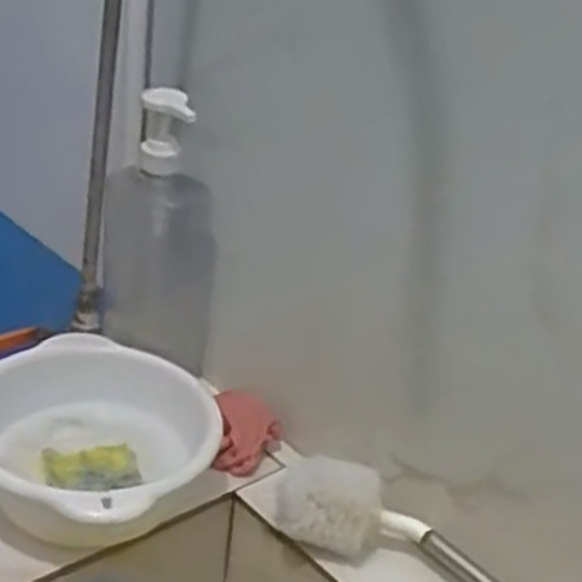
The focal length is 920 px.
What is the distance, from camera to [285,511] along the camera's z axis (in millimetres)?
705

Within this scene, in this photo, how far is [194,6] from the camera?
2.675ft

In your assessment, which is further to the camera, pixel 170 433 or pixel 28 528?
pixel 170 433

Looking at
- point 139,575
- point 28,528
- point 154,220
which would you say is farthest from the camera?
point 154,220

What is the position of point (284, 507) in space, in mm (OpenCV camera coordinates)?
(-5, 168, 706)

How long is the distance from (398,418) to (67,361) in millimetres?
282

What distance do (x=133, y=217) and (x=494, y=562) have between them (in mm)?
414

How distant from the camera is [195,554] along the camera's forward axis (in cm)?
77.6

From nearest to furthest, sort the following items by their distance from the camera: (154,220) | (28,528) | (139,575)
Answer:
(28,528) < (139,575) < (154,220)

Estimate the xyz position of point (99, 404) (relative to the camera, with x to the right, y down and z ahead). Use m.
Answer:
(-0.168, 0.099, 0.798)

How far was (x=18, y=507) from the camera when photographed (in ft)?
2.105

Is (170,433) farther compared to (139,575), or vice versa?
(170,433)

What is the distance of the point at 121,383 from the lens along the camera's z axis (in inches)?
31.58

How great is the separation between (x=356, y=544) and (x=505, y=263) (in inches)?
9.57

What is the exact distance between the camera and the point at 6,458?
28.27 inches

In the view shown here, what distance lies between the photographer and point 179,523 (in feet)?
2.472

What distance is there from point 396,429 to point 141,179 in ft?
0.996

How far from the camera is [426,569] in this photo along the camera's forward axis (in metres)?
0.726

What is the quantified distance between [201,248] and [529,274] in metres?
0.323

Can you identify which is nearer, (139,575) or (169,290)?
(139,575)

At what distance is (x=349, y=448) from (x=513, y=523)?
148mm

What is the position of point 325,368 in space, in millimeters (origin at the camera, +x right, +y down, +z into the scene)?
(29, 66, 781)

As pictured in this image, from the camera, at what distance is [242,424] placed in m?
0.807
